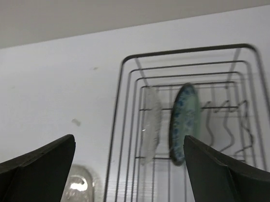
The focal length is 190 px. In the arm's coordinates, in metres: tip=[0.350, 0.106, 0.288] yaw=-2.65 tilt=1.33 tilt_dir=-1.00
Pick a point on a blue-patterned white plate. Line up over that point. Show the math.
Blue-patterned white plate: at (184, 121)
Where the gripper would land: (169, 179)
Error right in the image ≈ 0.042 m
Error up in the image ≈ 0.095 m
Image right, in the arm's axes = (cos(yaw), sin(yaw)) = (cos(-2.65), sin(-2.65)) = (-0.882, -0.472)
Image up, in the arm's axes = (-sin(yaw), cos(yaw)) = (0.472, -0.882)
Move = error right · image right + error up · image up = 0.042 · (-0.882, -0.472) + 0.095 · (0.472, -0.882) = (0.008, -0.104) m
Goal = tip + move = (0.350, 0.106) + (0.008, -0.104) = (0.358, 0.002) m
Distance to move = √(0.008² + (-0.104)²) = 0.104 m
Already lined up (within 0.02 m)? 0.104 ≥ 0.02, so no
